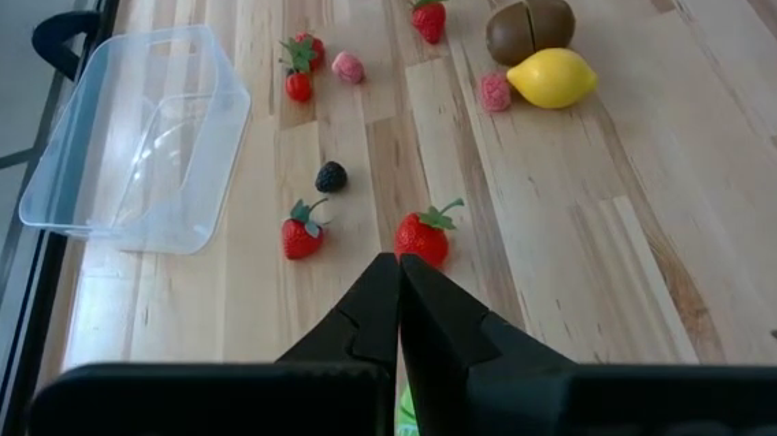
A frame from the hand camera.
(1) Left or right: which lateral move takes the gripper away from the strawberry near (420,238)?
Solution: left
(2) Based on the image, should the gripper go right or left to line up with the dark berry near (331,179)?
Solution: left
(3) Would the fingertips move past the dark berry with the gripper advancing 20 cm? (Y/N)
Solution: N
